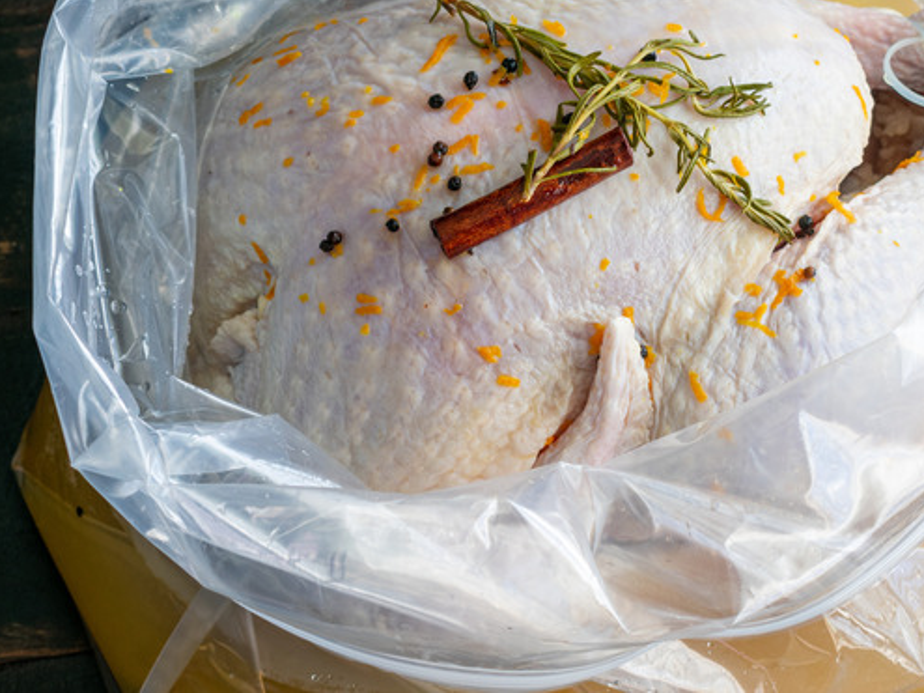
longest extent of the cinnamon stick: 8 cm
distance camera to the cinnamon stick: 57 cm
